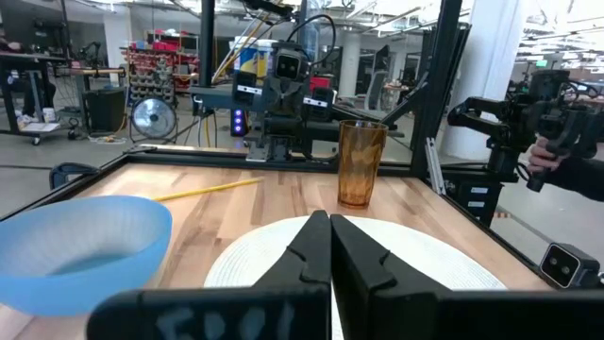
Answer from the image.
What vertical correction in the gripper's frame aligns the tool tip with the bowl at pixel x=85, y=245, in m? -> Shift 0.125 m down.
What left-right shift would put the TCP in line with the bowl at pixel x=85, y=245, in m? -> Just about 0.245 m to the left.
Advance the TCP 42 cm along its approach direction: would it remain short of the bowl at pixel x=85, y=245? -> No
